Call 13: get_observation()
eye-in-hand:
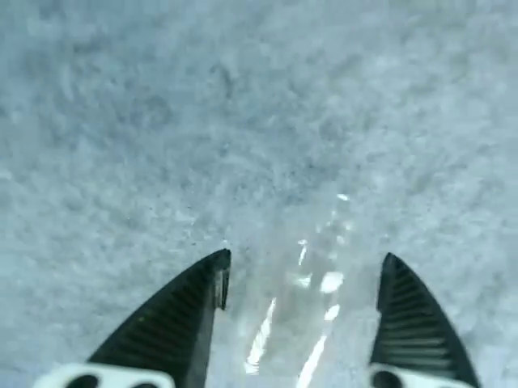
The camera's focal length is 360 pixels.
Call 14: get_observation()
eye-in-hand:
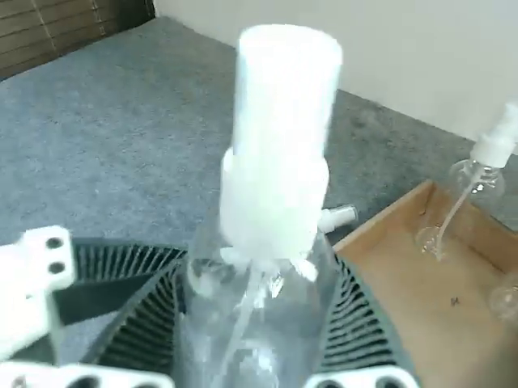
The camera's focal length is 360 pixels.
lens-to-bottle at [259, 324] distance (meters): 0.099
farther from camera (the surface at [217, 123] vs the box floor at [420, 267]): surface at [217, 123]
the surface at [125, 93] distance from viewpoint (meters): 0.503
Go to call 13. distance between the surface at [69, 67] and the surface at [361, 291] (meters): 0.134
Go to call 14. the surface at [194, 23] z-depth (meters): 0.616
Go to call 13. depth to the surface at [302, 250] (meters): 0.143
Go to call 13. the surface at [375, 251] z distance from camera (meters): 0.141
